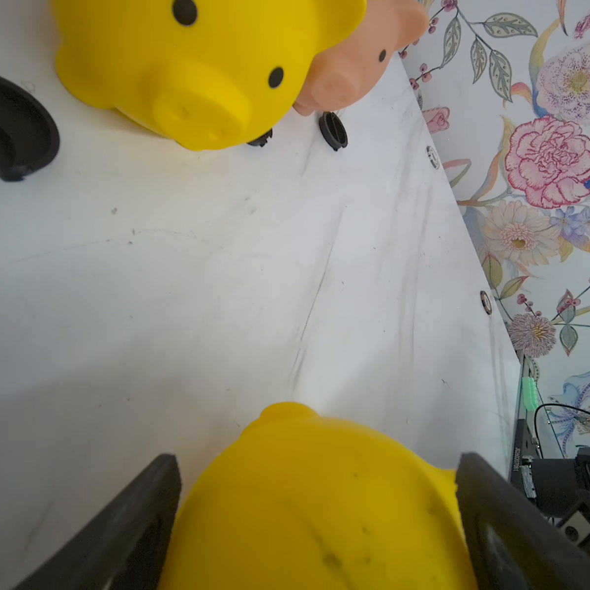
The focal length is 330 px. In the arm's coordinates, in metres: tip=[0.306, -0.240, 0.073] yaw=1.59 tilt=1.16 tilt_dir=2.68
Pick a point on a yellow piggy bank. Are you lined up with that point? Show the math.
Yellow piggy bank: pixel (200, 66)
Going straight down, the gripper lands at: (319, 474)
Offset right in the picture: about -0.058 m
Offset up in the picture: about 0.113 m
Picture right, in the arm's axes = (cos(yaw), sin(yaw)) = (cos(1.59), sin(1.59)) = (-0.019, 1.000)
Picture up, in the arm's axes = (-sin(yaw), cos(yaw)) = (-1.000, -0.019)
Move = offset right * picture right + offset up * picture up = -0.058 * (-0.019, 1.000) + 0.113 * (-1.000, -0.019) = (-0.112, -0.060) m
Goal = tip + move = (0.306, -0.240) + (-0.112, -0.060) = (0.194, -0.300) m
Length of the move = sqrt((-0.112)^2 + (-0.060)^2) = 0.127 m
Lined up (within 0.02 m)? 0.127 >= 0.02, so no
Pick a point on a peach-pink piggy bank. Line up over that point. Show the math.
Peach-pink piggy bank: pixel (347, 68)
Going straight down, the gripper lands at: (319, 474)
Offset right in the picture: about 0.027 m
Offset up in the picture: about 0.217 m
Picture right, in the arm's axes = (cos(yaw), sin(yaw)) = (cos(1.59), sin(1.59)) = (-0.019, 1.000)
Picture up, in the arm's axes = (-sin(yaw), cos(yaw)) = (-1.000, -0.019)
Move = offset right * picture right + offset up * picture up = 0.027 * (-0.019, 1.000) + 0.217 * (-1.000, -0.019) = (-0.218, 0.023) m
Goal = tip + move = (0.306, -0.240) + (-0.218, 0.023) = (0.088, -0.217) m
Length of the move = sqrt((-0.218)^2 + 0.023^2) = 0.219 m
Lined up to begin with (within 0.02 m)? 0.219 >= 0.02, so no
